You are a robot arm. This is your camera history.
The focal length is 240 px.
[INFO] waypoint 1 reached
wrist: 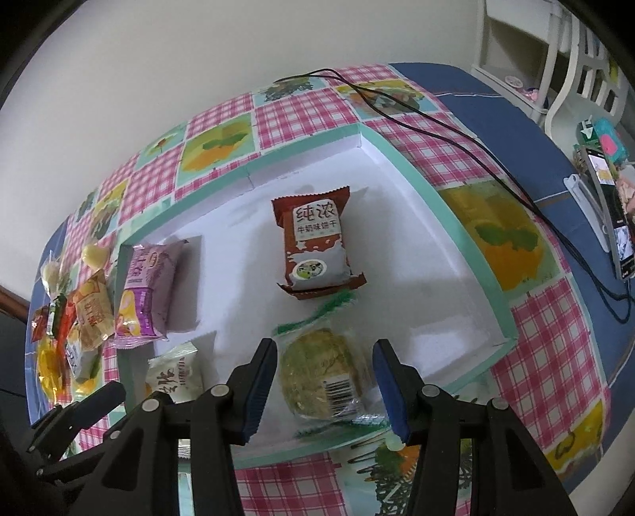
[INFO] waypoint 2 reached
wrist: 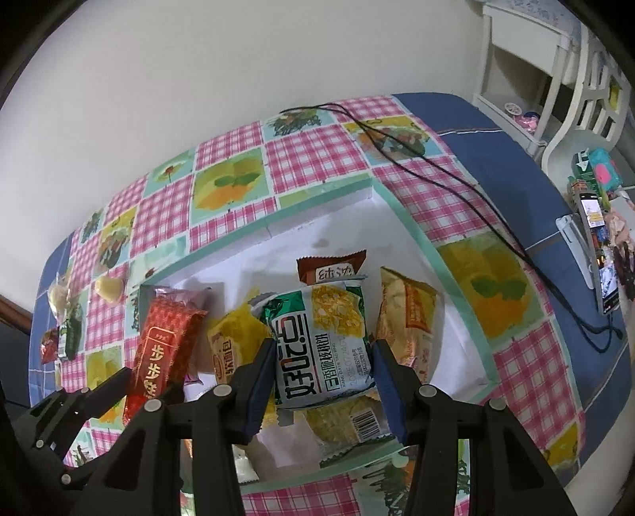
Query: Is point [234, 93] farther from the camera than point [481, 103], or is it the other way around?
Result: Point [481, 103].
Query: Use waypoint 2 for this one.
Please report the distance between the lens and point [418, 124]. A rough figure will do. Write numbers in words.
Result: Thirty-one centimetres.
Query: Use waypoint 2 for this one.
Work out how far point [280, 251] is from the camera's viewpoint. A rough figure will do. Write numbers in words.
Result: Twenty-five centimetres.
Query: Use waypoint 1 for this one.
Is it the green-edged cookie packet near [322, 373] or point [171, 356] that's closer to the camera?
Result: The green-edged cookie packet near [322, 373].
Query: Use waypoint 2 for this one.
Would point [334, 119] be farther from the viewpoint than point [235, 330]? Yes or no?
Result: Yes.
